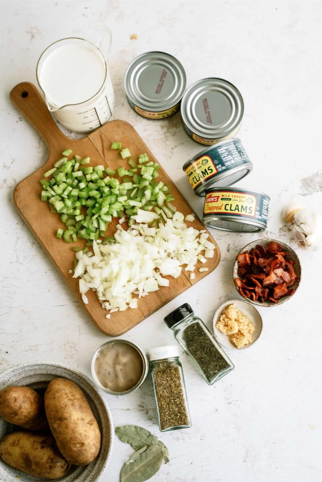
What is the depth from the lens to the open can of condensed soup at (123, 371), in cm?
69.5
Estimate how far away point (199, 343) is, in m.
0.707
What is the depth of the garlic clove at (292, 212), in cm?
74.7
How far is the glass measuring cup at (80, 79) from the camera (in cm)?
67.6
